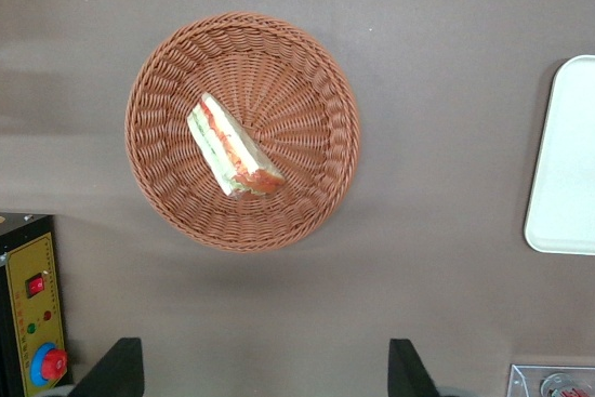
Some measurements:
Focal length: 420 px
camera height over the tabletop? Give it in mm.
578 mm

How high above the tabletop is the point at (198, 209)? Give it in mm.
22 mm

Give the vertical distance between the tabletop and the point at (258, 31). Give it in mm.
46 mm

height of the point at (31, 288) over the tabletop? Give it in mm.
73 mm

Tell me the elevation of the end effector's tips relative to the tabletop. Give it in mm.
433 mm

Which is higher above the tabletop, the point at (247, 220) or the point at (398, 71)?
the point at (247, 220)

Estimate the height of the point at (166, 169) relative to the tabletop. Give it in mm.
20 mm

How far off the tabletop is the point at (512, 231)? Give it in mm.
0 mm

